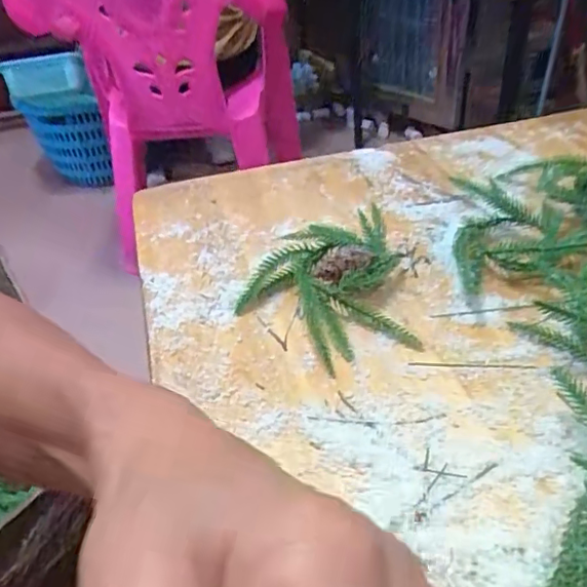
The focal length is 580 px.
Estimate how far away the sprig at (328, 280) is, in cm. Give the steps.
Endpoints: (234, 312), (412, 256)
True span: about 12.4 cm
Apparent span = sqrt((412 - 234)^2 + (312 - 256)^2) = 187 px
Distance from the camera = focal length * true span / apparent span = 580 * 12.4 / 187 = 38.5 cm
